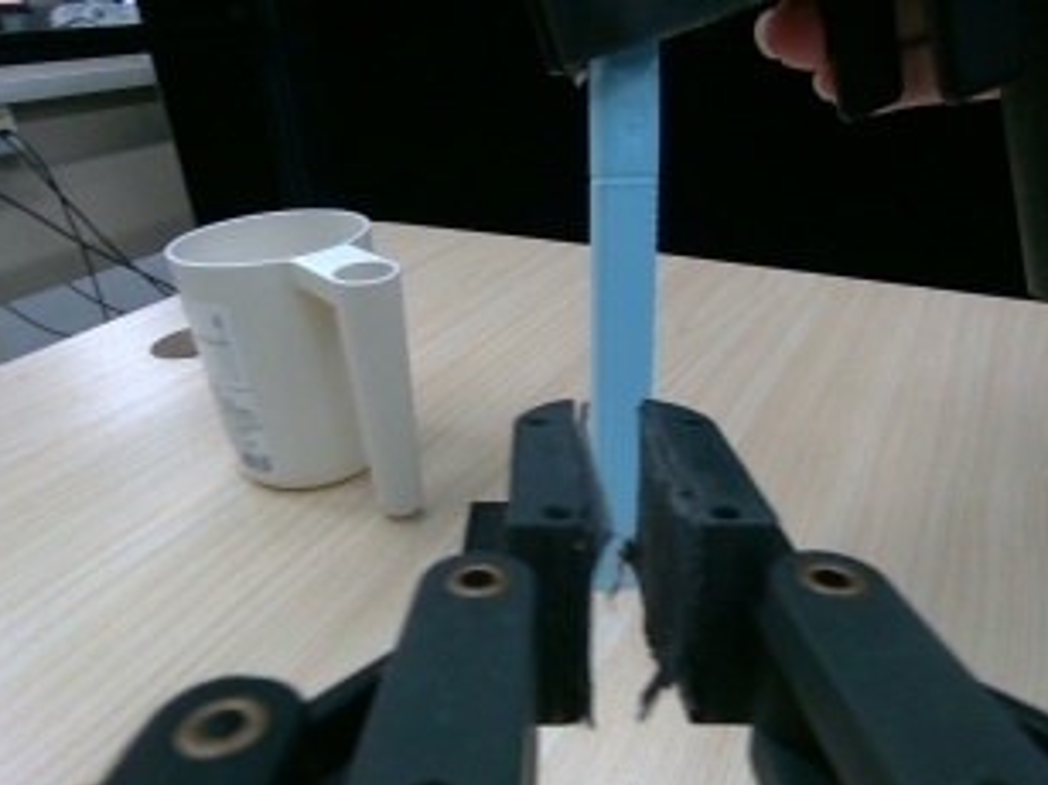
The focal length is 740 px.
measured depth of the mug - 259 millimeters
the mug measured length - 118 millimeters
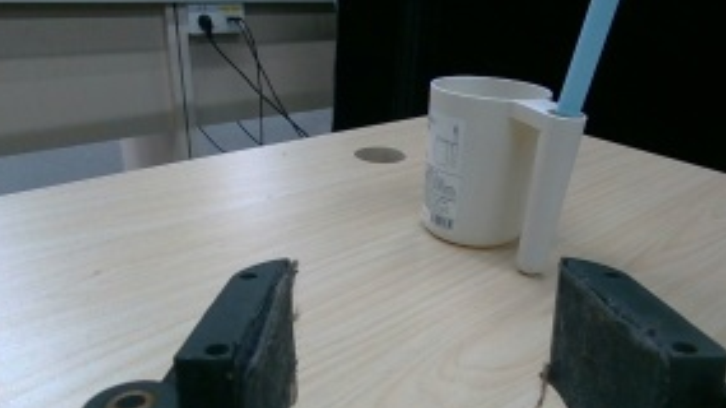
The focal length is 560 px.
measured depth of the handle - 290 millimeters
